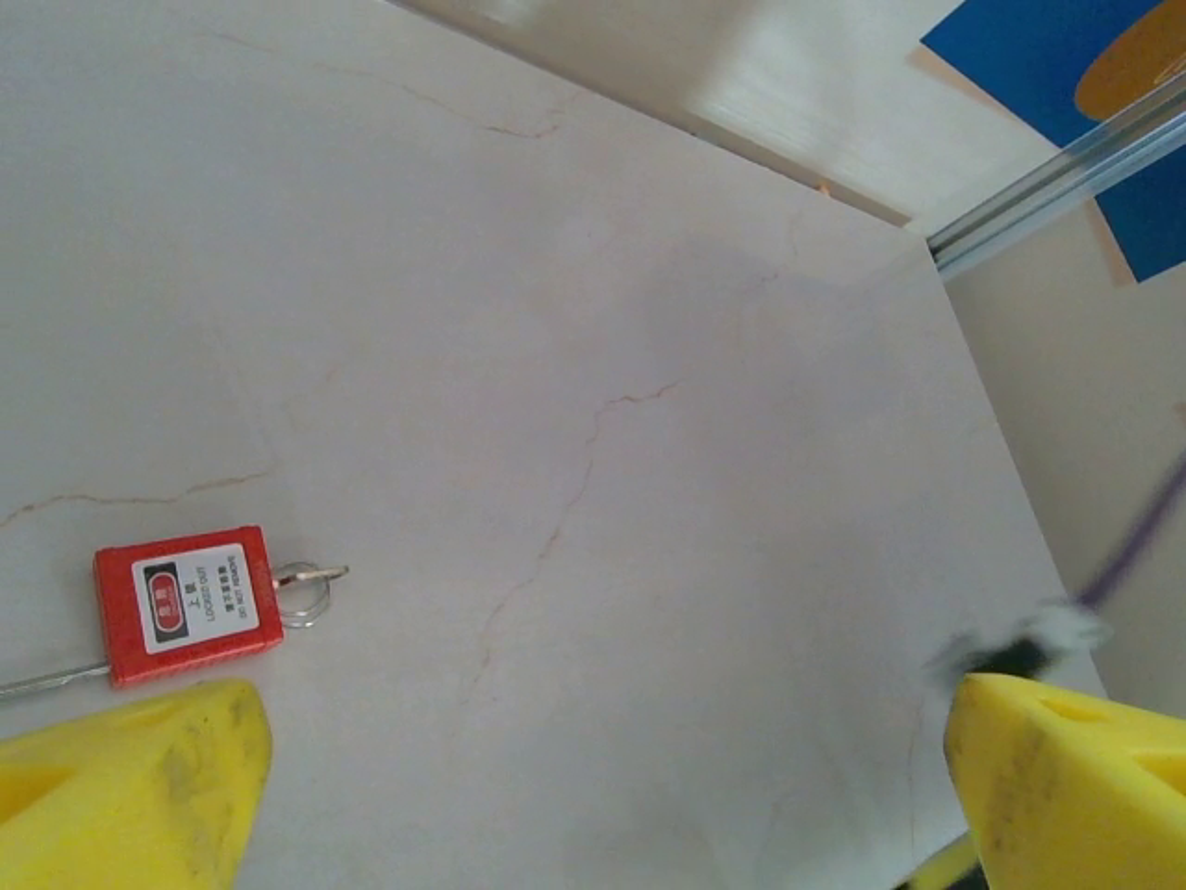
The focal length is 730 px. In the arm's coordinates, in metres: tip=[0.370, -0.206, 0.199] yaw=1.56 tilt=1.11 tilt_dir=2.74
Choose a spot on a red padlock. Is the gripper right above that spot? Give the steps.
Red padlock: pixel (188, 605)
Spot straight below the gripper: (251, 803)
Error right in the picture ≈ -0.035 m
Error up in the picture ≈ 0.050 m
Picture right, in the arm's axes = (cos(yaw), sin(yaw)) = (cos(1.56), sin(1.56)) = (0.011, 1.000)
Picture up, in the arm's axes = (-sin(yaw), cos(yaw)) = (-1.000, 0.011)
Move = error right * picture right + error up * picture up = -0.035 * (0.011, 1.000) + 0.050 * (-1.000, 0.011) = (-0.050, -0.034) m
Target = tip + move = (0.370, -0.206) + (-0.050, -0.034) = (0.320, -0.240) m
Length of the move = sqrt((-0.050)^2 + (-0.034)^2) = 0.060 m
Lined up (within 0.02 m)? 0.060 >= 0.02, so no
